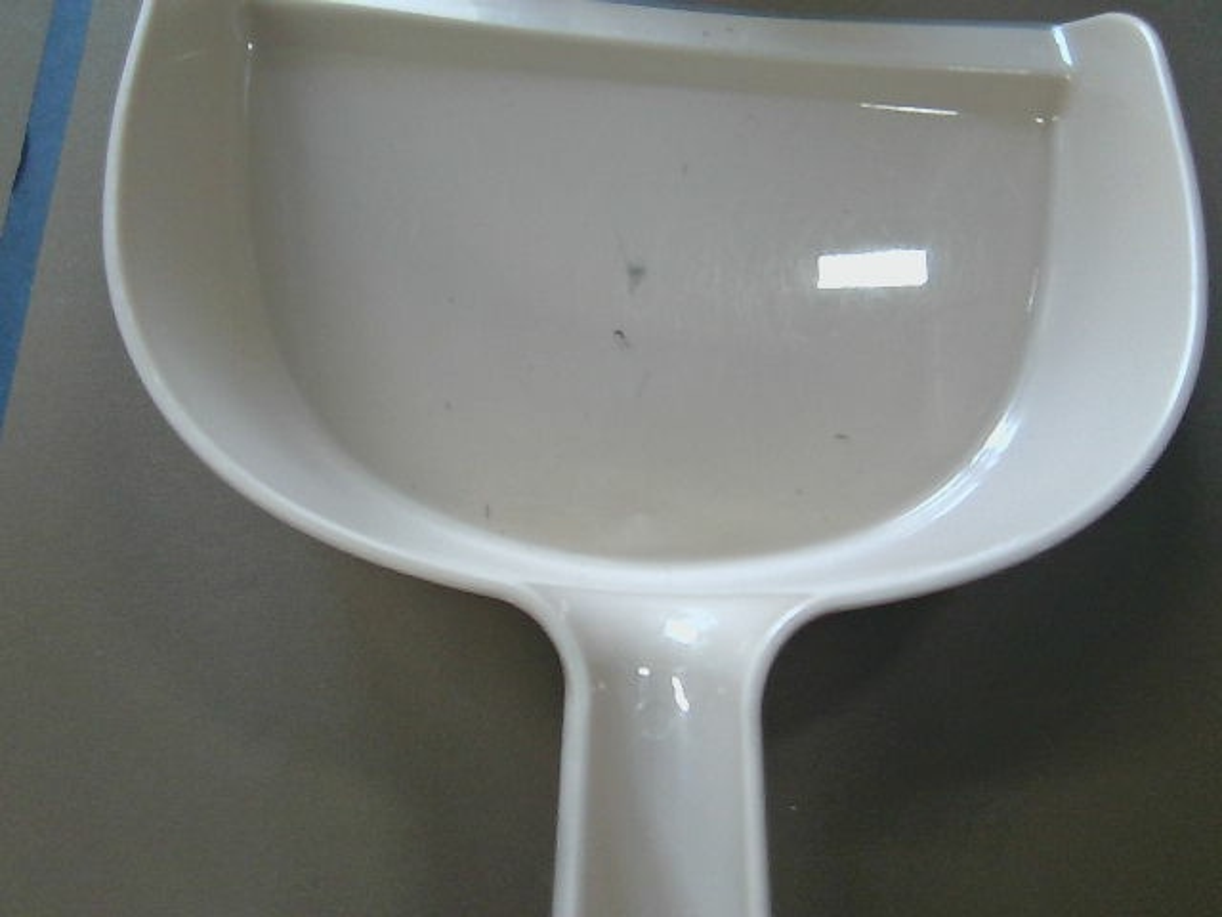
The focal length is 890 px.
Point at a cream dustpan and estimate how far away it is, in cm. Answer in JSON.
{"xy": [676, 333], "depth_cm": 21.4}
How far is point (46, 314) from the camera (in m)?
0.21
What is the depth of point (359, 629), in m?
0.20
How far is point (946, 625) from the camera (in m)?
0.21
